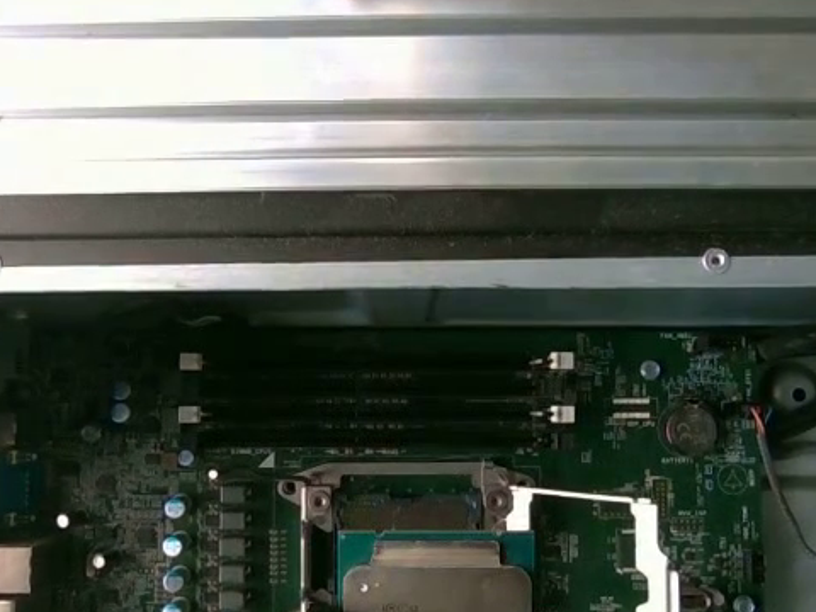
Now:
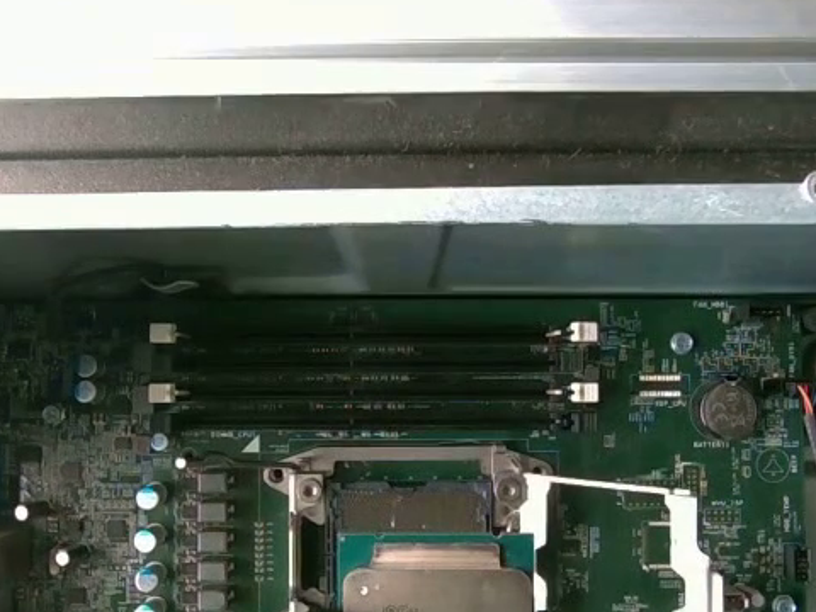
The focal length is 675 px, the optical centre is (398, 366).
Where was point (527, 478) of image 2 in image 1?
[513, 490]
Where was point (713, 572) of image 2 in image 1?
[671, 570]
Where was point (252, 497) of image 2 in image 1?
[268, 507]
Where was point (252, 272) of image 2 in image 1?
[269, 308]
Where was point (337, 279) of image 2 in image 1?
[344, 314]
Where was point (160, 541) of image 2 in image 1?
[185, 547]
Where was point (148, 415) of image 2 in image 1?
[176, 434]
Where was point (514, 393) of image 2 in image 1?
[501, 415]
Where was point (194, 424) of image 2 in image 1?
[217, 442]
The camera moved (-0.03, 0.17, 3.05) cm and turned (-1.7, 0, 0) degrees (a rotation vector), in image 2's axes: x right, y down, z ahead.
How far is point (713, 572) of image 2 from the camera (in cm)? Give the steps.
In image 1: (671, 570)
Lens distortion: small
Corrected for the turn = (671, 570) rotated by (1.7, 0, 0) degrees = (669, 548)
Disparity in x = 669 - 713 = -44 px
Pixels from centre = 669 - 398 = 271 px
Depth = (focal length * move right - pixels from centre * move ahead) / disparity = (675 * (-0.03) - 271 * 3.05) / (-44) = (-20.25 - 826.55) / (-44) = -846.8 / (-44) = 19.2 cm
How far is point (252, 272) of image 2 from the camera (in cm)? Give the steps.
In image 1: (269, 308)
Lens distortion: small
Corrected for the turn = (269, 308) rotated by (1.7, 0, 0) degrees = (269, 288)
Disparity in x = 269 - 252 = 17 px
Pixels from centre = 269 - 398 = -129 px
Depth = (focal length * move right - pixels from centre * move ahead) / disparity = (675 * (-0.03) - (-129) * 3.05) / 17 = (-20.25 - (-393.45)) / 17 = 373.2 / 17 = 22.0 cm
